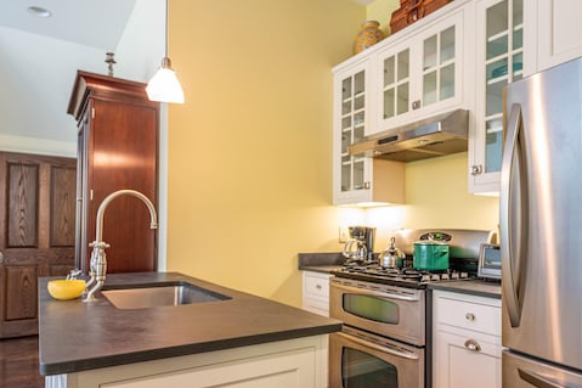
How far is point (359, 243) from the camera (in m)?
3.205
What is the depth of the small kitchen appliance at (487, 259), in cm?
216.2
